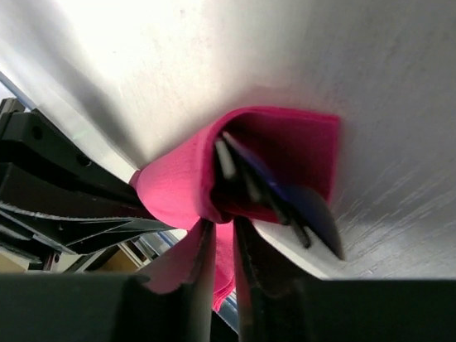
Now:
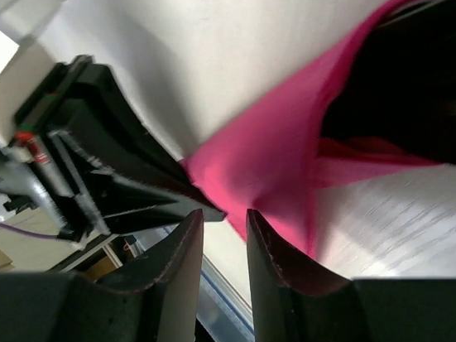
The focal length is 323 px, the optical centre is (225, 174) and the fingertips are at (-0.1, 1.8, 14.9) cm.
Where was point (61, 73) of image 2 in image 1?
out of view
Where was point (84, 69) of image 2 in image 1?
[9, 121]
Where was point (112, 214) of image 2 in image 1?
[73, 242]
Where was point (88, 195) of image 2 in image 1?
[44, 235]
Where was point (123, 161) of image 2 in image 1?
[67, 204]
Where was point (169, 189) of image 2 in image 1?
[118, 216]
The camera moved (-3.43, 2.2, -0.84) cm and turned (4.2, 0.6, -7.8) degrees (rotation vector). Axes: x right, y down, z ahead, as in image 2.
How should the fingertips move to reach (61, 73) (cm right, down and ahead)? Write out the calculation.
Same point in image 1: out of view, so can't triangulate
Depth ≈ 17.1 cm
Right of the camera = (x - centre x) * depth / focal length = (61 - 225) * 17.1 / 323 = -8.7 cm
Down from the camera = (y - centre y) * depth / focal length = (73 - 174) * 17.1 / 323 = -5.3 cm
From the fingertips = (right, down, depth) - fingertips = (-8.7, -5.3, 17.1) - (-0.1, 1.8, 14.9) = (-8.6, -7.1, 2.2) cm
If I closed now, would that point be between the fingertips? no
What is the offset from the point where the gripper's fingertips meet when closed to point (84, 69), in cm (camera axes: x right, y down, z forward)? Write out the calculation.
Same point in image 1: (9, 121)
Lens distortion: small
With the camera's turn undone = (9, 121) rotated by (-4.2, -0.6, 7.8) degrees = (14, 116)
Shift in x = 14 - 84 = -70 px
Pixels from centre = 14 - 225 = -211 px
Depth = (focal length * move right - pixels from centre * move ahead) / shift = (323 * (-3.43) - (-211) * (-0.84)) / (-70) = (-1107.89 - 177.24) / (-70) = -1285.13 / (-70) = 18.4 cm
Right of the camera = (x - centre x) * depth / focal length = (84 - 225) * 18.4 / 323 = -8.0 cm
Down from the camera = (y - centre y) * depth / focal length = (69 - 174) * 18.4 / 323 = -6.0 cm
From the fingertips = (right, down, depth) - fingertips = (-8.0, -6.0, 18.4) - (-0.1, 1.8, 14.9) = (-7.9, -7.8, 3.5) cm
If I closed now, would that point be between the fingertips? no
